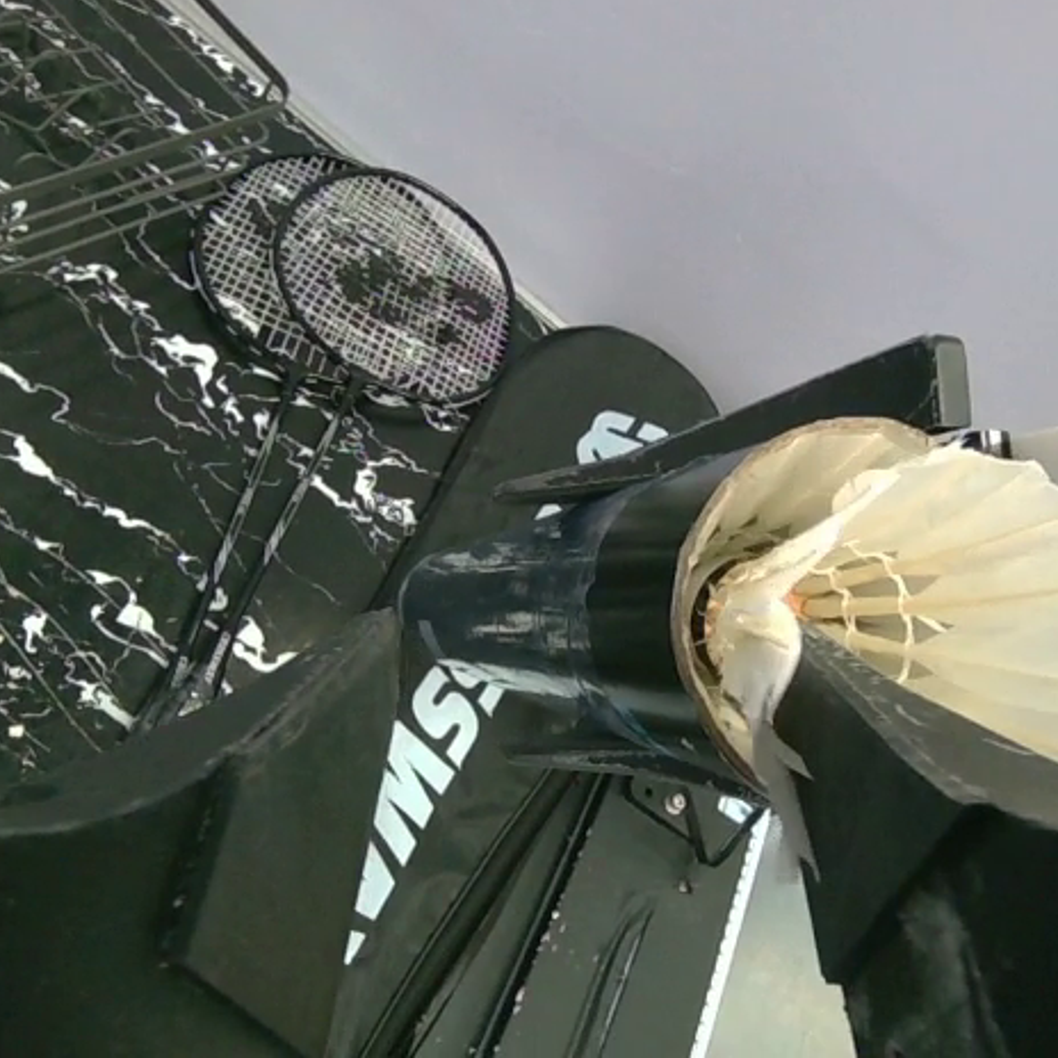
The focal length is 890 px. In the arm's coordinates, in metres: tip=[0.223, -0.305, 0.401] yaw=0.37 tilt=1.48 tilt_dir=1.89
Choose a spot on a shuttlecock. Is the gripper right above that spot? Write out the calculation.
Shuttlecock: at (949, 566)
Spot straight below the gripper: (170, 950)
Gap right in the image ≈ 0.050 m
Gap up in the image ≈ 0.011 m
Image right, in the arm's axes = (cos(yaw), sin(yaw)) = (cos(0.37), sin(0.37)) = (0.932, 0.362)
Image up, in the arm's axes = (-sin(yaw), cos(yaw)) = (-0.362, 0.932)
Move = gap right × image right + gap up × image up = 0.050 × (0.932, 0.362) + 0.011 × (-0.362, 0.932) = (0.043, 0.028) m
Goal = tip + move = (0.223, -0.305) + (0.043, 0.028) = (0.266, -0.277) m
Length of the move = √(0.043² + 0.028²) = 0.051 m
Lined up (within 0.02 m)? 0.051 ≥ 0.02, so no
